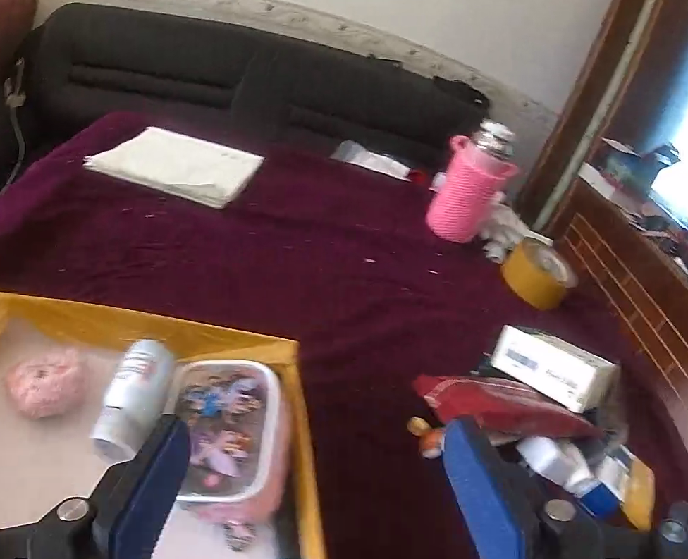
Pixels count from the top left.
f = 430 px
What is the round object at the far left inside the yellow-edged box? A fuzzy pink ball-like object
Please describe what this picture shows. The picture shows a two-fingered gripper over a surface covered with dark purple fabric, with a yellow-edged box holding several items at the lower left and assorted objects such as a pink flask, a roll of tape and small packages around it.
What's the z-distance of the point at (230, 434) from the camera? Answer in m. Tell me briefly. Roughly 0.215 m from the viewpoint.
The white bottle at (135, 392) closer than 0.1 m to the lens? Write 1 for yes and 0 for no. 0
